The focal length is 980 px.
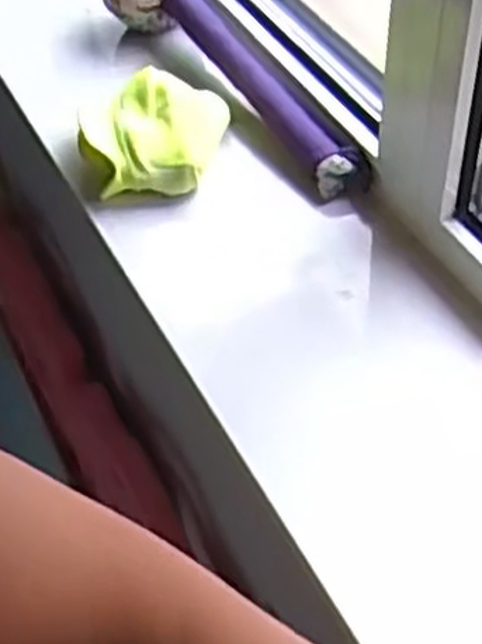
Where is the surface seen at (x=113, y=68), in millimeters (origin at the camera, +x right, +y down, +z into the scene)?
(-110, -218, 855)

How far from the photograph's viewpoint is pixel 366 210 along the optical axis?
0.69 m

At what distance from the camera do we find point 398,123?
0.67 meters

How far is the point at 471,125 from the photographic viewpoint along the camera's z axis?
23.23 inches

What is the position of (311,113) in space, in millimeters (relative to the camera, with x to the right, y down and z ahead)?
(51, -151, 716)

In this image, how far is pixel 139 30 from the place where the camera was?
82.4 centimetres

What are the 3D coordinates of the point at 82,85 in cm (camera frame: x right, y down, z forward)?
(-14.1, -20.9, 87.8)

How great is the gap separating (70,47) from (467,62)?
42.2 cm

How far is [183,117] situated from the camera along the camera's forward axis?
2.388ft

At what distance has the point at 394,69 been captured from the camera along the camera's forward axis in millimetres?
668

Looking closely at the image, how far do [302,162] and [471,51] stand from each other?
197 mm

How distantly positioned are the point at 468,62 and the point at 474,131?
0.164 ft

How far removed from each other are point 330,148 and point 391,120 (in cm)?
5.0

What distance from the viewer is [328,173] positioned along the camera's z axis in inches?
26.77

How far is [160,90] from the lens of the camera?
0.71 m

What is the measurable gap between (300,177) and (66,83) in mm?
276

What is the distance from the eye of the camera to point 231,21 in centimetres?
79.2

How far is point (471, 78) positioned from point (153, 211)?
0.24 metres
